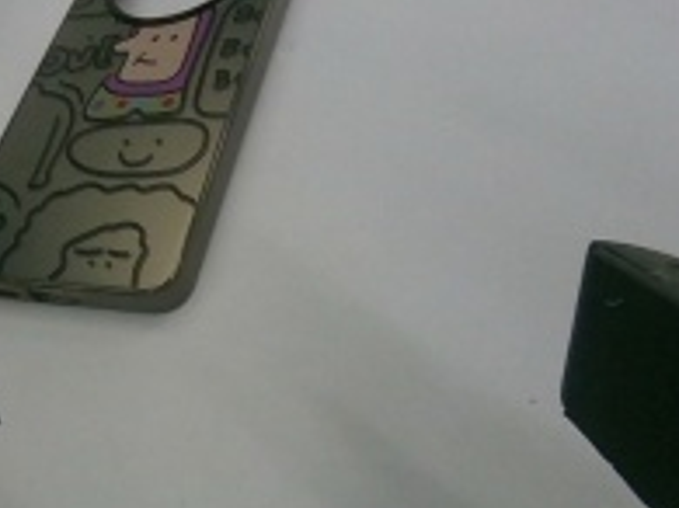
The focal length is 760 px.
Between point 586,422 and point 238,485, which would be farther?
point 238,485

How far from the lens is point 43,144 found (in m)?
0.226

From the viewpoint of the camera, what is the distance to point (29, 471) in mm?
175

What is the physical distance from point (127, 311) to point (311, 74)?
0.307ft

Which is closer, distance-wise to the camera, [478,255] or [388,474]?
[388,474]

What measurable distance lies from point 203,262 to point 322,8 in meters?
0.102

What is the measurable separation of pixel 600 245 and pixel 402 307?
8.5 cm

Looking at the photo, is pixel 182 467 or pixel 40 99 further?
pixel 40 99

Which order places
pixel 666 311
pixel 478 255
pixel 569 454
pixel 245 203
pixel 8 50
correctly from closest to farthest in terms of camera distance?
1. pixel 666 311
2. pixel 569 454
3. pixel 478 255
4. pixel 245 203
5. pixel 8 50

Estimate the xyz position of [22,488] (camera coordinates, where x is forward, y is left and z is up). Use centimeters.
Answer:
(17.3, 7.7, -5.7)

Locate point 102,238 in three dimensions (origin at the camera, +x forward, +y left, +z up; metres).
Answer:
(0.200, 0.064, 0.004)

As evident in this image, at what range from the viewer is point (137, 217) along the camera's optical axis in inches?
7.94

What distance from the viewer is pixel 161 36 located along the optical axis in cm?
24.4

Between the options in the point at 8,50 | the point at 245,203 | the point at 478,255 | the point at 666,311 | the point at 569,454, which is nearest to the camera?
the point at 666,311

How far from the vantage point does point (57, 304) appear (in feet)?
0.661

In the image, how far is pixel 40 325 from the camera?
20.1cm

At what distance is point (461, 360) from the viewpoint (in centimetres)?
17.5

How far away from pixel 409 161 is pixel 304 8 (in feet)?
0.260

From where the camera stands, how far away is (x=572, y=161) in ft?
0.659

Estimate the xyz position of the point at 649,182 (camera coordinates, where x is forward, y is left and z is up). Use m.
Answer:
(0.193, -0.072, 0.016)

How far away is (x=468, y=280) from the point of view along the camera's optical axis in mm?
186

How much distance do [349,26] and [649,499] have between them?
187mm

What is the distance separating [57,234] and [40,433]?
56 millimetres
